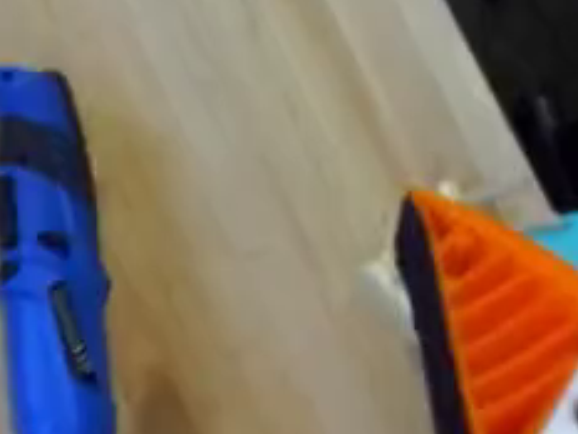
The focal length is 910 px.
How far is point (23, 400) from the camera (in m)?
0.402
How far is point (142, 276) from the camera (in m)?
0.474
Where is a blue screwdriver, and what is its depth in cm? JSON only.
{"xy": [53, 286], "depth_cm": 40.8}
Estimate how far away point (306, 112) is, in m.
0.534
